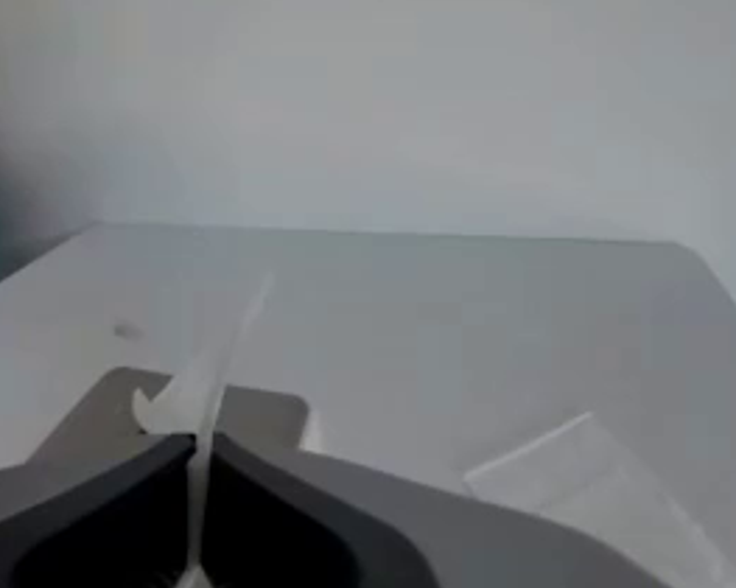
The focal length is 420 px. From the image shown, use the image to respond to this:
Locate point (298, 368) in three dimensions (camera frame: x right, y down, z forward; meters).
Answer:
(-0.053, 0.060, 0.338)

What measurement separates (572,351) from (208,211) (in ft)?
1.432

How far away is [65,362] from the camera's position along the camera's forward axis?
309 mm

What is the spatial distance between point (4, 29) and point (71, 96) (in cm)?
17.4

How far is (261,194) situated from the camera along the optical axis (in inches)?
19.92

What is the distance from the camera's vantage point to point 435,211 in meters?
0.490

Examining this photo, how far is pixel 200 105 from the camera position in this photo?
1.460 ft

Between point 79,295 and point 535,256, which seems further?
point 535,256

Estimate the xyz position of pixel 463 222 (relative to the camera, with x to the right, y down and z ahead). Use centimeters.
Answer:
(10.8, -7.7, 49.4)

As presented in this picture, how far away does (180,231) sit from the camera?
1.728 feet

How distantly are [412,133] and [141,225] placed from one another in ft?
1.300

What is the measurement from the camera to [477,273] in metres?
0.447

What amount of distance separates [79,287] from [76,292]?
0.011 m

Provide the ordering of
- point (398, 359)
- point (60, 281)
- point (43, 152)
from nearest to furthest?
1. point (398, 359)
2. point (60, 281)
3. point (43, 152)

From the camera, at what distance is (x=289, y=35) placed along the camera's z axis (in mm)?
394

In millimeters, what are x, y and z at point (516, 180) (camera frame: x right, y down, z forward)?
(160, -113, 458)

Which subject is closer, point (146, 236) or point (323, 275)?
point (323, 275)

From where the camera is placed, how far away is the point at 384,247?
0.490m

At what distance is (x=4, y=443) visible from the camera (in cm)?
23.0

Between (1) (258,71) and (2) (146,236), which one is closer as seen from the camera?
(1) (258,71)

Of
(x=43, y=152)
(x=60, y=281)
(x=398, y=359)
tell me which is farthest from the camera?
(x=43, y=152)

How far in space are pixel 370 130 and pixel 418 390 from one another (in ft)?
0.896

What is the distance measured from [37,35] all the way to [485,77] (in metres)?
0.590
